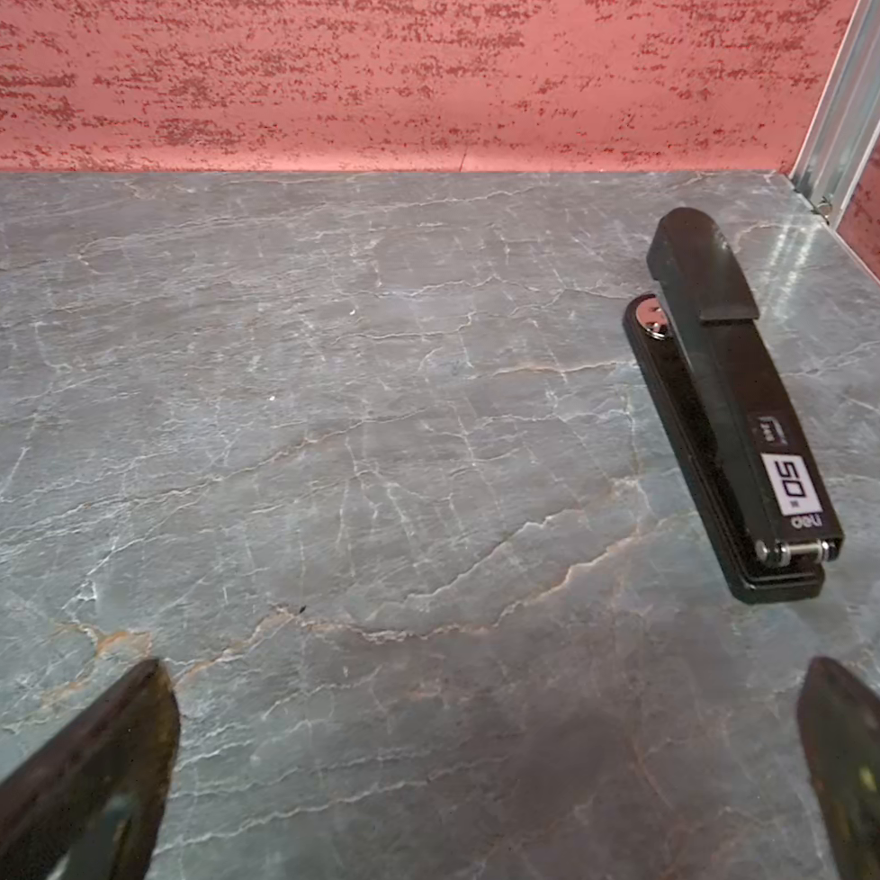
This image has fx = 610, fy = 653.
the black stapler at pixel <713, 381> est. width: 5.1 centimeters
the black stapler at pixel <713, 381> length estimate: 14.5 centimeters
lens-to-black stapler at pixel <713, 381> distance: 22.4 centimeters
